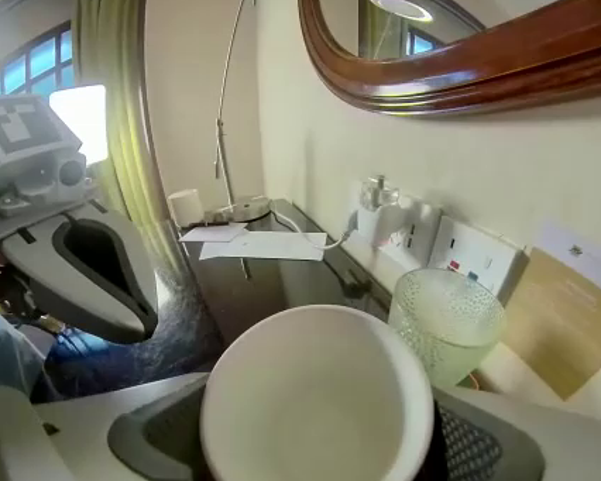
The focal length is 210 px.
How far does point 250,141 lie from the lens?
1.187 metres

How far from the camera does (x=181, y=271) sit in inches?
14.85

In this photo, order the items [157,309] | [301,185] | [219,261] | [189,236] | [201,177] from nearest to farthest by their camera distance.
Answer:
1. [157,309]
2. [219,261]
3. [189,236]
4. [301,185]
5. [201,177]

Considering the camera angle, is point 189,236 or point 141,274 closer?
point 141,274

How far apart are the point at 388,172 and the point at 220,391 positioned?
0.992 feet

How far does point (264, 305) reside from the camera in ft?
0.938

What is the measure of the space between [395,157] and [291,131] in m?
0.507

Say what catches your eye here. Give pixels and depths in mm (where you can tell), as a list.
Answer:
- tilted cup [319, 398]: 86 mm
- adjacent glass [446, 322]

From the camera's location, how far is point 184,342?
0.754 feet

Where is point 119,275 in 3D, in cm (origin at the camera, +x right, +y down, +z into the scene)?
(-11.3, 1.8, 11.0)

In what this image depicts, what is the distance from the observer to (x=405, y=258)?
259 mm

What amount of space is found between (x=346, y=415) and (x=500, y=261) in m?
0.177

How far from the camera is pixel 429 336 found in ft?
0.322

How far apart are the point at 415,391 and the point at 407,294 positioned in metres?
0.081

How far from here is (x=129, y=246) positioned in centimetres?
13.0

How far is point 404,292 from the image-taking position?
13.6 cm

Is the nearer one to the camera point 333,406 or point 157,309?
point 333,406

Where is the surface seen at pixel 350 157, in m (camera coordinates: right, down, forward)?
(0.088, -0.151, 0.369)
